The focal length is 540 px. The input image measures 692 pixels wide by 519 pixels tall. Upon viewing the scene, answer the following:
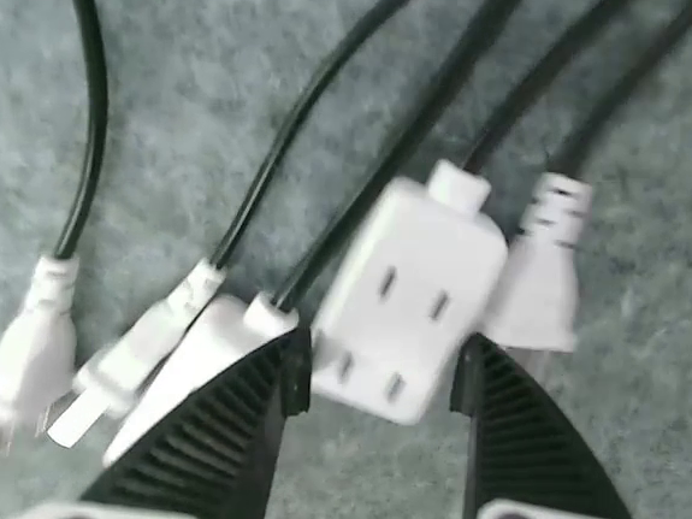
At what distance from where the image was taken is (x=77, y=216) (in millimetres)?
128

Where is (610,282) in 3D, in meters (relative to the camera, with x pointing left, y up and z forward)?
(-0.064, -0.006, 0.131)

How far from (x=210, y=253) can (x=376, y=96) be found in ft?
0.18

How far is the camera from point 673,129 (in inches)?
4.62

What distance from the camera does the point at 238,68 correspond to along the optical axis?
4.61 inches

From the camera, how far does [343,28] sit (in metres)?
0.11

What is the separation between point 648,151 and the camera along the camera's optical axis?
0.391 ft

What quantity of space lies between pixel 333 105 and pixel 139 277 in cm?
6.4

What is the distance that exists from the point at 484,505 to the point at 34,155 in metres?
0.12

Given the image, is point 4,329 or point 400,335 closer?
point 400,335

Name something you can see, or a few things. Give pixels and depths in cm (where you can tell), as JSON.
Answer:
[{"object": "black cable", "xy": [438, 90]}, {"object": "outlet socket", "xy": [408, 293], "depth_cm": 11.3}]

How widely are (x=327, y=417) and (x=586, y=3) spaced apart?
0.382 ft

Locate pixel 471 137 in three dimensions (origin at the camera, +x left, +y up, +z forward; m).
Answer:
(-0.028, 0.027, 0.120)

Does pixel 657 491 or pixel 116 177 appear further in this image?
pixel 657 491

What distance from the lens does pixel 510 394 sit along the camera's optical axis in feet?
0.34

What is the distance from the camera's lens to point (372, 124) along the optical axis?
0.12m

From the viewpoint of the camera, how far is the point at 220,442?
0.09m

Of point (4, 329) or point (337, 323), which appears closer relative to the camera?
point (337, 323)
